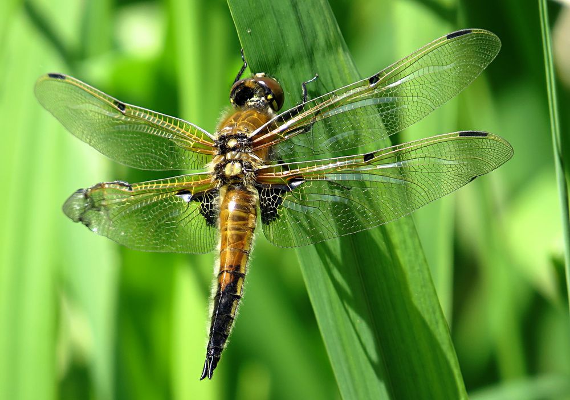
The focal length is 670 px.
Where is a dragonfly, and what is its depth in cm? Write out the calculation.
Pixel: (277, 162)
Endpoints: (65, 203), (507, 141)
Size in the image = sqrt((507 - 65)^2 + (203 - 141)^2) = 446 px
Real size: about 6.3 cm
Depth = focal length * real size / size in the image = 670 * 6.3 / 446 = 9.5 cm
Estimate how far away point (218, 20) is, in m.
0.109
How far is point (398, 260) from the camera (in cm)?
7.9
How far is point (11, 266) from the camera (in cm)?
10.5
